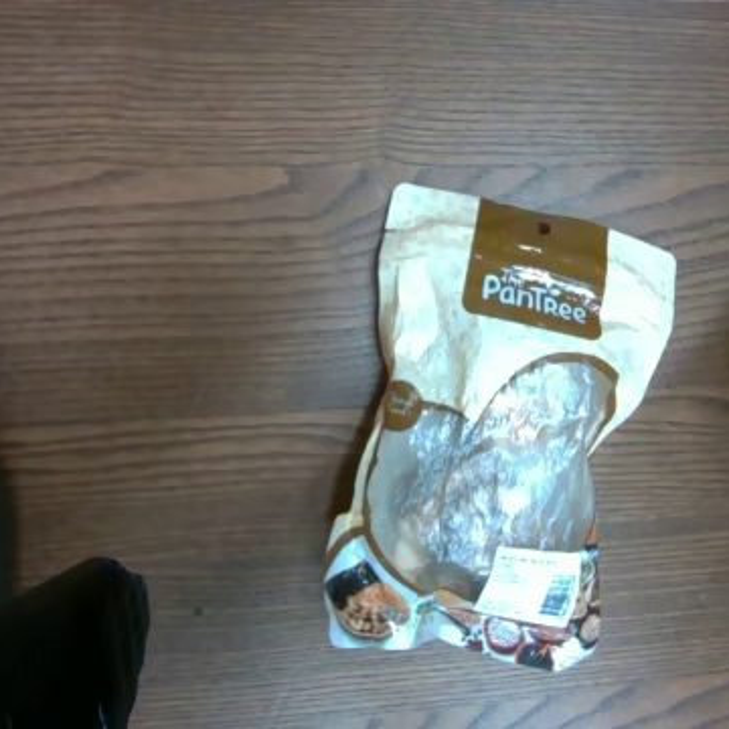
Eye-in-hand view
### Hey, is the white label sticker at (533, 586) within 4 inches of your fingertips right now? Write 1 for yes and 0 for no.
0

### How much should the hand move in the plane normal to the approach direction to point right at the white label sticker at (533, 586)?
1.5 inches right, 6.3 inches down

